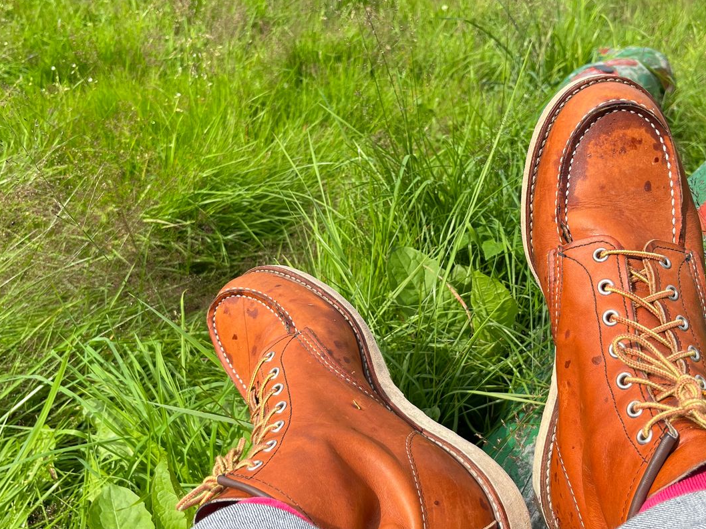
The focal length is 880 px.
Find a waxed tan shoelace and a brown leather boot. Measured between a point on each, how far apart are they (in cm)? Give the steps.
Waxed tan shoelace: pixel (241, 447), depth ≈ 66.2 cm
Brown leather boot: pixel (357, 449), depth ≈ 66.3 cm
Offset in the image plane ≈ 8.8 cm
Depth offset = 66.3 - 66.2 = 0.1 cm
Straight-line distance = √(offset in the image plane² + depth offset²) = √(8.8² + 0.1²) = 8.8 cm
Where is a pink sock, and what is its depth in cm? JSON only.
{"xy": [699, 483], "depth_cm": 55.7}
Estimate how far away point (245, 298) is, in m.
0.82
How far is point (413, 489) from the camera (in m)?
0.64
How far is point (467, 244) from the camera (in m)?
0.86
